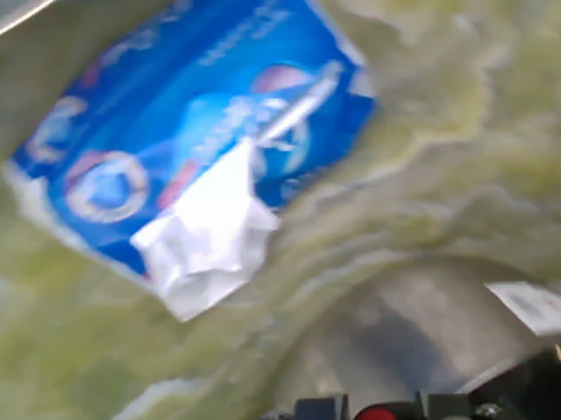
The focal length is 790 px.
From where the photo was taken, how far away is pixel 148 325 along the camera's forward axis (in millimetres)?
430

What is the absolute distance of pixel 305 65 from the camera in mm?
361

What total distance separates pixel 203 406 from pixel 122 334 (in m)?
0.068

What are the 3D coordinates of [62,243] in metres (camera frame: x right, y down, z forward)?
(-0.102, 0.016, 0.397)

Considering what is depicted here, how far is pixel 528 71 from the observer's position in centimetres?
40.2

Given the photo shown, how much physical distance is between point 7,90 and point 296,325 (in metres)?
0.190

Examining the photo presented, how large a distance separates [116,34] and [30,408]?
205 mm

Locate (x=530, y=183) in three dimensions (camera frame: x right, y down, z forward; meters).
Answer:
(0.141, -0.015, 0.435)

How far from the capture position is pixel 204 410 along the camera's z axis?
1.519 feet

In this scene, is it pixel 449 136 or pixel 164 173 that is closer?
pixel 164 173

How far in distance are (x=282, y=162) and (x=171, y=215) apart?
0.055 metres

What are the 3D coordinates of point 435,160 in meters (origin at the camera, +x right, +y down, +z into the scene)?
(0.082, -0.026, 0.415)

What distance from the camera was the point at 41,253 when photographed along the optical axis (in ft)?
1.305

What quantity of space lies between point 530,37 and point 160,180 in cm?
19.7

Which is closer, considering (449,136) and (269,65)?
(269,65)

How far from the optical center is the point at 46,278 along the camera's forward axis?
1.329 feet

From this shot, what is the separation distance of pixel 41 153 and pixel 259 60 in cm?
10.3

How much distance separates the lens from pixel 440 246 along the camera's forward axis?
44.2cm

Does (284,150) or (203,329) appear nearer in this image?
(284,150)

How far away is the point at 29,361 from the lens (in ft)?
1.395

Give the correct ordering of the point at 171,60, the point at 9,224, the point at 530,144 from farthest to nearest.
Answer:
the point at 530,144 → the point at 9,224 → the point at 171,60

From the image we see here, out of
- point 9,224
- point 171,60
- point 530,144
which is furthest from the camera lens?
point 530,144

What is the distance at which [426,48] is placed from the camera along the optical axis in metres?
0.386
